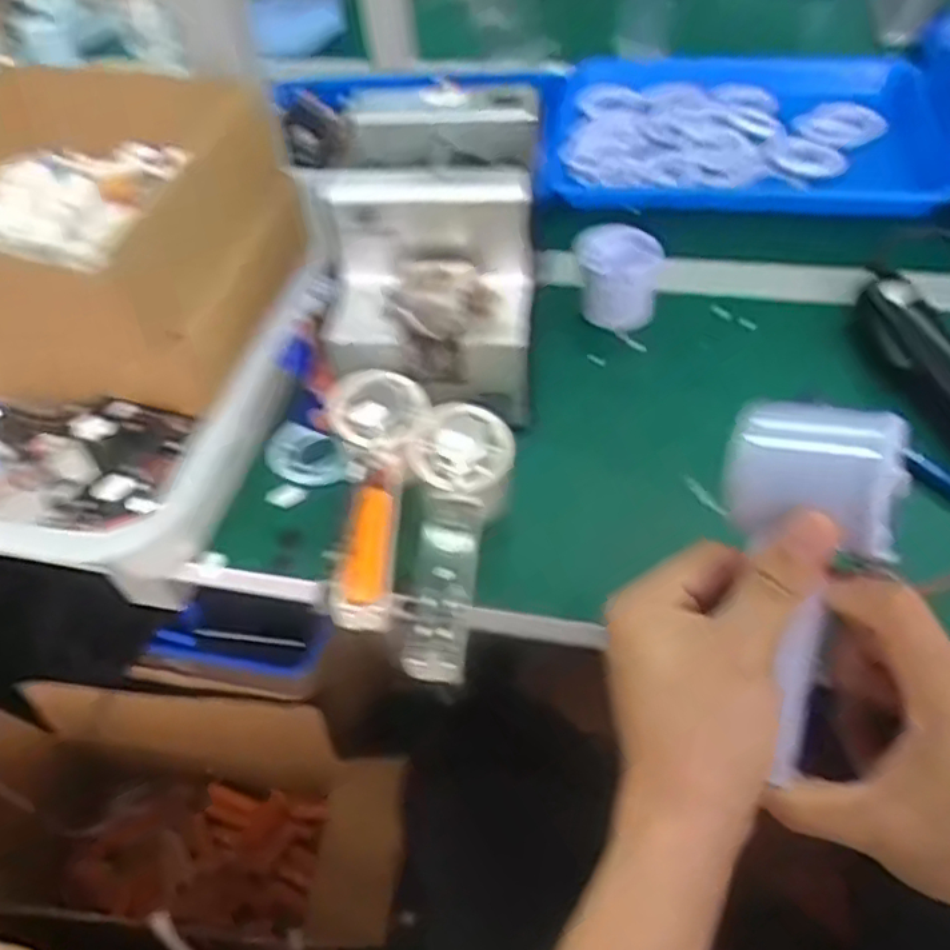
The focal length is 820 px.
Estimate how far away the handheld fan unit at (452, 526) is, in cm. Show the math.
Edge pixels: (472, 404), (409, 676)
Real span ≈ 15.8 cm
Span in pixels = √((472 - 409)² + (676 - 404)²) = 279 px
Distance from the camera = focal length × real span / span in pixels = 820 × 15.8 / 279 = 46.4 cm
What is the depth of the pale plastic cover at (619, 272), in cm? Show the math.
Edge pixels: (620, 223), (620, 335)
Real span ≈ 8.2 cm
Span in pixels = 335 - 223 = 112 px
Distance from the camera = focal length × real span / span in pixels = 820 × 8.2 / 112 = 60.0 cm
